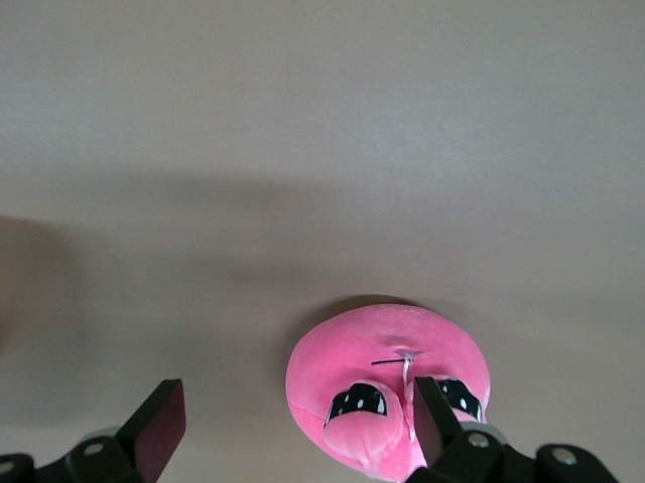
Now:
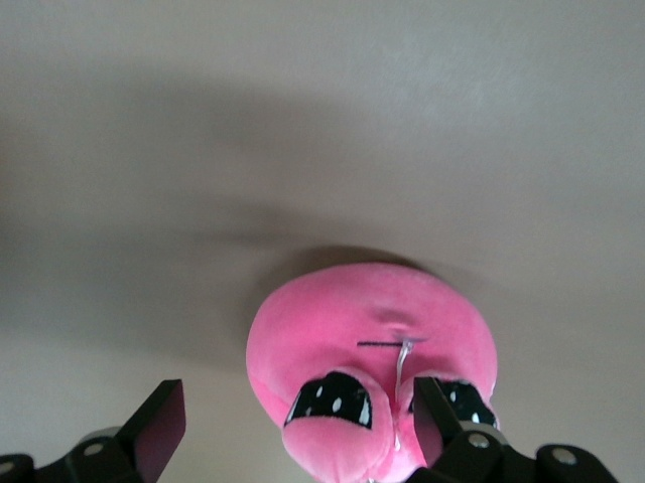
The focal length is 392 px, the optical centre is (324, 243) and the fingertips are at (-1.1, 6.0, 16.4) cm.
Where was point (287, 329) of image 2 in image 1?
[317, 361]
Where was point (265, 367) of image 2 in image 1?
[303, 395]
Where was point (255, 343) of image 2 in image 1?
[292, 378]
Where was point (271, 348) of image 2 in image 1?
[306, 379]
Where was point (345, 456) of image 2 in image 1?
[370, 435]
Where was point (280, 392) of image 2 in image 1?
[317, 411]
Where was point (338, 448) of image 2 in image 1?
[364, 431]
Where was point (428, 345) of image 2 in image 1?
[426, 358]
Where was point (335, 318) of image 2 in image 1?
[352, 347]
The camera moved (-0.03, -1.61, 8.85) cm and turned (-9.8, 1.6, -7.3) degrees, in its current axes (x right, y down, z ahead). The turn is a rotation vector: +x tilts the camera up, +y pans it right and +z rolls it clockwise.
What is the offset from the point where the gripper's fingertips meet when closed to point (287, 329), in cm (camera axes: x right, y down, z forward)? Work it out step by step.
Same point in image 1: (317, 361)
Lens distortion: small
Without the rotation = (317, 361) rotated by (9.8, -1.6, 7.3) degrees = (296, 289)
Disparity in y = 289 - 329 = -40 px
Pixels from centre = 289 - 243 = 46 px
Depth = (focal length · move down - pixels from centre · move ahead) / disparity = (392 · (-1.61) - 46 · 8.85) / (-40) = (-631.12 - 407.1) / (-40) = -1038.22 / (-40) = 26.0 cm
Right of the camera = (x - centre x) · depth / focal length = (287 - 324) · 26.0 / 392 = -2.5 cm
Down from the camera = (y - centre y) · depth / focal length = (329 - 243) · 26.0 / 392 = 5.7 cm
From the fingertips = (right, down, depth) - fingertips = (-2.5, 5.7, 26.0) - (-1.1, 6.0, 16.4) = (-1.4, -0.3, 9.6) cm
Is that point where the fingertips would close? no
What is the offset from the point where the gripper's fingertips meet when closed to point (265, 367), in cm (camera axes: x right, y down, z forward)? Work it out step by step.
Same point in image 1: (303, 395)
Lens distortion: small
Without the rotation = (303, 395) rotated by (9.8, -1.6, 7.3) degrees = (279, 318)
Disparity in y = 318 - 367 = -49 px
Pixels from centre = 318 - 243 = 75 px
Depth = (focal length · move down - pixels from centre · move ahead) / disparity = (392 · (-1.61) - 75 · 8.85) / (-49) = (-631.12 - 663.75) / (-49) = -1294.87 / (-49) = 26.4 cm
Right of the camera = (x - centre x) · depth / focal length = (265 - 324) · 26.4 / 392 = -4.0 cm
Down from the camera = (y - centre y) · depth / focal length = (367 - 243) · 26.4 / 392 = 8.4 cm
From the fingertips = (right, down, depth) - fingertips = (-4.0, 8.4, 26.4) - (-1.1, 6.0, 16.4) = (-2.9, 2.4, 10.0) cm
Is that point where the fingertips would close? no
